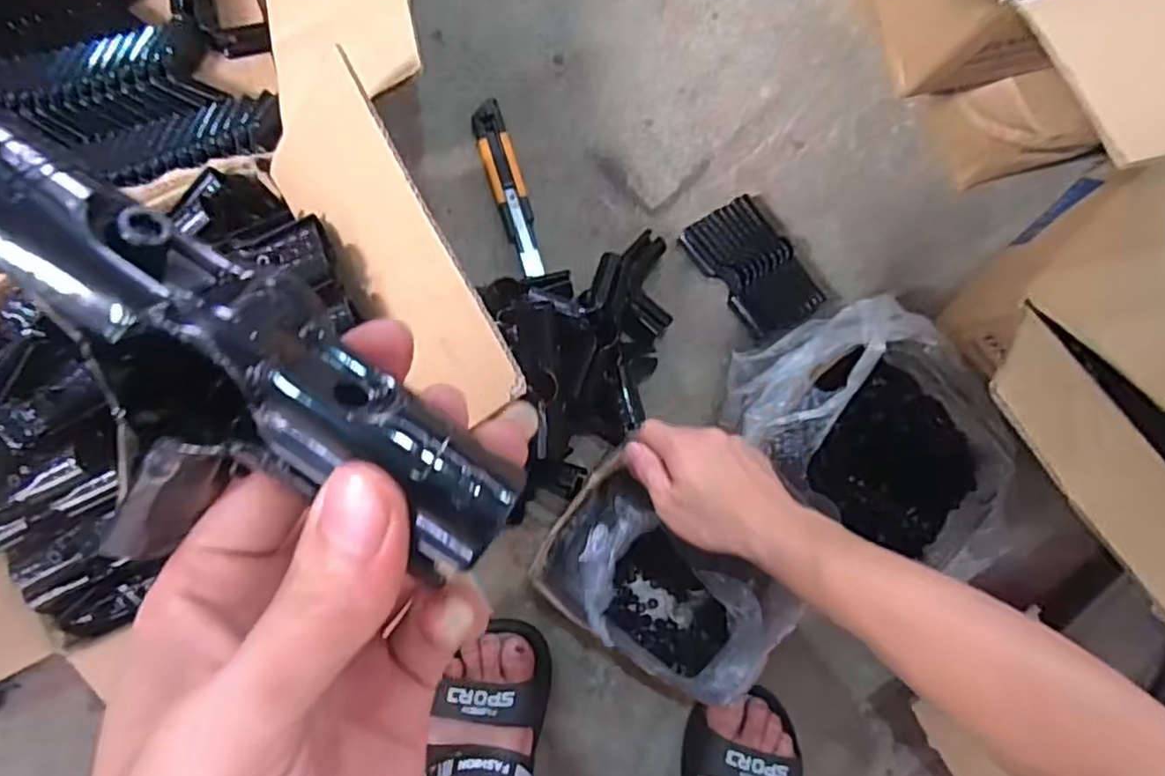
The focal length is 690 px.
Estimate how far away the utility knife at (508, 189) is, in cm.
68.8
